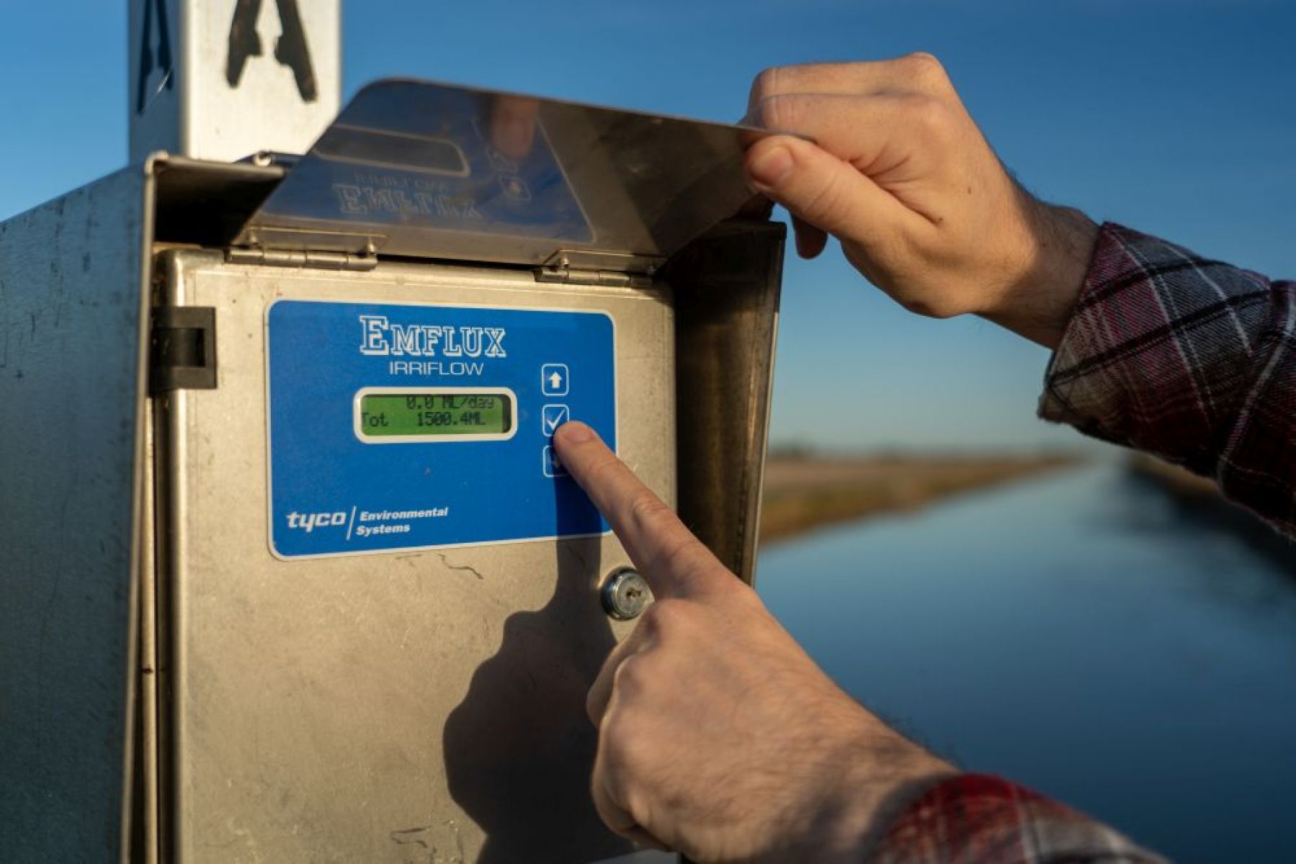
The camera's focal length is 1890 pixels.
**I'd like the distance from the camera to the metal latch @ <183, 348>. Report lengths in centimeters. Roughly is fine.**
80

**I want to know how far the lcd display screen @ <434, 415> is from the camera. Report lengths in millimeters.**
873

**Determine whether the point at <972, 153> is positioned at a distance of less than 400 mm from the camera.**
No

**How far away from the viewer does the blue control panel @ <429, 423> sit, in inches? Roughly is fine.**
34

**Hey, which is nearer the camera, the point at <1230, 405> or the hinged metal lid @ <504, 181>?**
hinged metal lid @ <504, 181>

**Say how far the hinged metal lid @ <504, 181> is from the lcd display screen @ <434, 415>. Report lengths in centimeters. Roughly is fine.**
12

